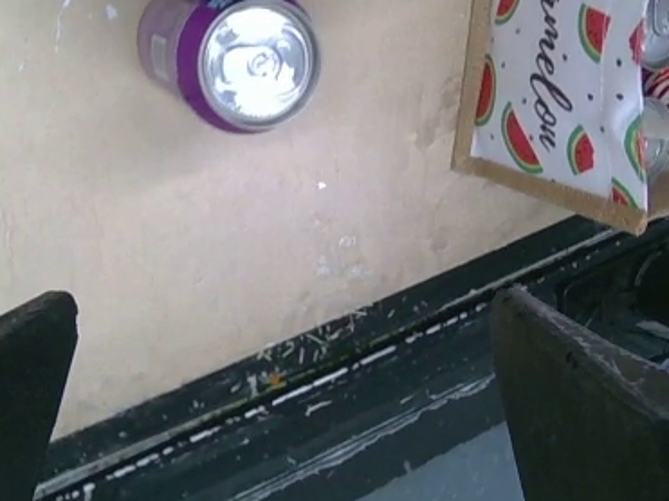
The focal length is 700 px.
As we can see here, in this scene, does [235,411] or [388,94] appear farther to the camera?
[235,411]

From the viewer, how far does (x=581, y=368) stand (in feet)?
0.330

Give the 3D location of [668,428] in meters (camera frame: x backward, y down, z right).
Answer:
(-0.079, 0.019, 0.036)

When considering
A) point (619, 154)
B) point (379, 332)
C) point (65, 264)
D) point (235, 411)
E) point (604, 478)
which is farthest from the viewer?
point (379, 332)

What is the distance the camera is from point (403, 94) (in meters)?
0.450

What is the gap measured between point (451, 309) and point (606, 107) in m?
0.221

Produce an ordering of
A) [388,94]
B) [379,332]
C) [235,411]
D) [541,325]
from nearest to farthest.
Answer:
[541,325] < [388,94] < [235,411] < [379,332]

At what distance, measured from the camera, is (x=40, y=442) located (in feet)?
0.436

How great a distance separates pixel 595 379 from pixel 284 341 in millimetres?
387

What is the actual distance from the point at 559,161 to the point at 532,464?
1.010 ft

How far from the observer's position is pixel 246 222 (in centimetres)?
43.1

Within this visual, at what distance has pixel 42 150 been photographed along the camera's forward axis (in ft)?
1.191

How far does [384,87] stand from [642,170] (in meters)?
0.166

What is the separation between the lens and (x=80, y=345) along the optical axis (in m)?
0.410

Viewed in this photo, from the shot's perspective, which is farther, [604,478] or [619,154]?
[619,154]

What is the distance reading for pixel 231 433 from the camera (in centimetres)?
47.7

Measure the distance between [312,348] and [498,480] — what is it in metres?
0.232

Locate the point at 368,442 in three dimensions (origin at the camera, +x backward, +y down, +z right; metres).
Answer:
(-0.529, 0.140, 0.025)

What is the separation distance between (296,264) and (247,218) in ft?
0.158

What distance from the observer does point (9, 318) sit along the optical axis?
0.127 metres

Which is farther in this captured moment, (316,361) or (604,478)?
(316,361)

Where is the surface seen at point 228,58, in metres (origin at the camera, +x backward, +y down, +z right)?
(-0.276, -0.077, -0.043)

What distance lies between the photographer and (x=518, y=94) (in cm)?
42.0
